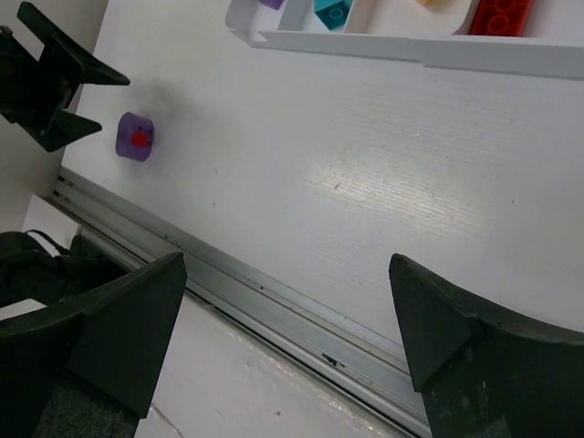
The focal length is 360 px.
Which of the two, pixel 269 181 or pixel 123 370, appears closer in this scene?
pixel 123 370

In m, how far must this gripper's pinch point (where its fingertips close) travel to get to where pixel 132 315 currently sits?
0.063

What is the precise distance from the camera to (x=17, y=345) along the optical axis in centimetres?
6.3

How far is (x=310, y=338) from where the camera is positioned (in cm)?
34.5

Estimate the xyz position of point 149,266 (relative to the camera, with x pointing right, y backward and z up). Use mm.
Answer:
(-52, -124, -17)

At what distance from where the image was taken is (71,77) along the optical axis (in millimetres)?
379

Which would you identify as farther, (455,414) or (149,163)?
(149,163)

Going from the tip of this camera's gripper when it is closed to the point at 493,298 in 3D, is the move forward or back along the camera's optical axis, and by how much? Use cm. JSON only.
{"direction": "forward", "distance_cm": 11.1}

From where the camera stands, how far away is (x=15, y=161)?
63.3 centimetres

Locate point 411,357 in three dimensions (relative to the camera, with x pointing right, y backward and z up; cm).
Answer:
(3.8, -12.0, -4.7)

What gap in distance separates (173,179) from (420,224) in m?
0.321

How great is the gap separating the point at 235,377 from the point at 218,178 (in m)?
0.221

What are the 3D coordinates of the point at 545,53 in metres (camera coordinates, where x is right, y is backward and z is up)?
(0.162, -0.233, 0.108)

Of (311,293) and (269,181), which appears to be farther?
(269,181)

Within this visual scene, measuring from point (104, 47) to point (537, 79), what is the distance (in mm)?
651

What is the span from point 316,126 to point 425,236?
154 mm

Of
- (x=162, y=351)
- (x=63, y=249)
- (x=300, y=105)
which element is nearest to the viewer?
(x=162, y=351)

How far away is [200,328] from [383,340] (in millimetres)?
209

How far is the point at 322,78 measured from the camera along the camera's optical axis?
363 mm

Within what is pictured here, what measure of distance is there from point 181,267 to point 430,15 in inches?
11.78

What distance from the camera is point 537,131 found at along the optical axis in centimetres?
25.7

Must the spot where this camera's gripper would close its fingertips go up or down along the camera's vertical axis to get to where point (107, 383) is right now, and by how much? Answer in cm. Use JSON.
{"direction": "down", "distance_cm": 2.4}

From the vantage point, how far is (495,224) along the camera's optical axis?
0.264 metres

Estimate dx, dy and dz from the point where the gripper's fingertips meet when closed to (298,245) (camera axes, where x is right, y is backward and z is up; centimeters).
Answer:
(0.5, -20.5, -0.9)

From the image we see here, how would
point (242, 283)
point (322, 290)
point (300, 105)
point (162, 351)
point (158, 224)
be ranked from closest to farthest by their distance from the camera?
point (162, 351), point (322, 290), point (300, 105), point (242, 283), point (158, 224)

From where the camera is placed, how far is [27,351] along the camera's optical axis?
2.55 inches

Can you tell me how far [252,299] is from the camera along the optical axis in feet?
1.278
